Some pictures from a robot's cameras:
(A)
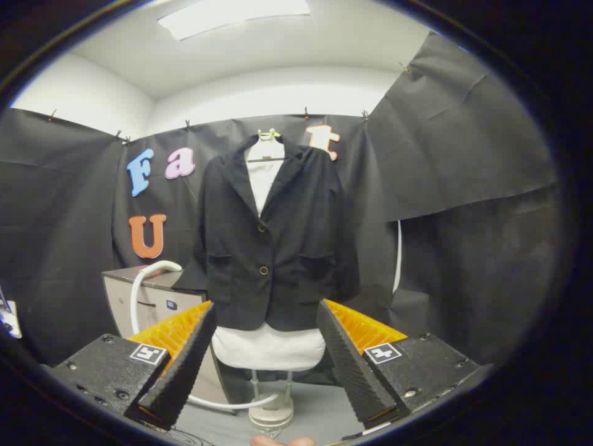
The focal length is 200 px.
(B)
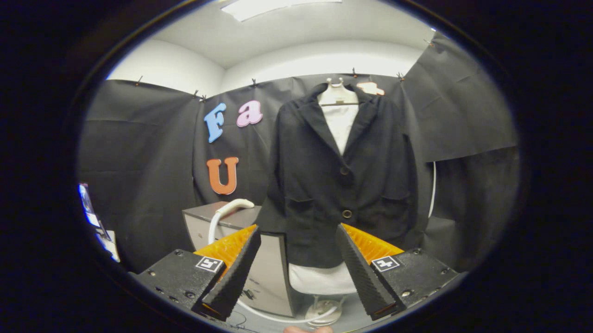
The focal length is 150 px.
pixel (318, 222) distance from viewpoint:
14.4 inches.
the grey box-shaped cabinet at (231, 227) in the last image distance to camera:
17.9 inches.
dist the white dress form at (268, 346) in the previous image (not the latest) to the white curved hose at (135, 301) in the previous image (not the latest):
18.4 inches.
